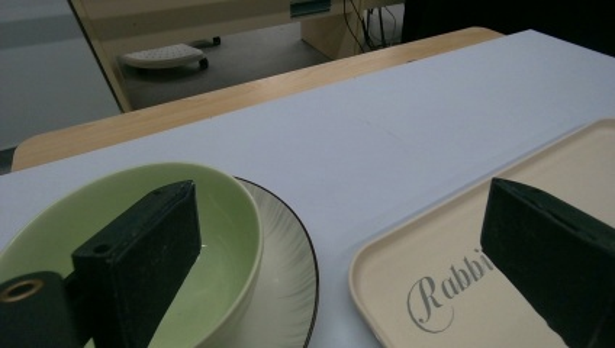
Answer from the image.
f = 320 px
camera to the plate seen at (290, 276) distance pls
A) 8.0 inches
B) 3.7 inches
A) 8.0 inches
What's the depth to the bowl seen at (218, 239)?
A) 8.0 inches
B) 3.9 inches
A) 8.0 inches
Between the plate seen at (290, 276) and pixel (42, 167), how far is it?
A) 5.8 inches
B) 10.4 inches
B) 10.4 inches
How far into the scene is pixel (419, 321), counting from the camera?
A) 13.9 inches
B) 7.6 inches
B) 7.6 inches
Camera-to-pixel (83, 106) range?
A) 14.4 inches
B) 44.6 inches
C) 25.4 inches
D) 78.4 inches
B) 44.6 inches
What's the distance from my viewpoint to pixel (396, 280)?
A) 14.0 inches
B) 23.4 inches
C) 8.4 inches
C) 8.4 inches
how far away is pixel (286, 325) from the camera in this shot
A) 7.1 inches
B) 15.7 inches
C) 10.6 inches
A) 7.1 inches
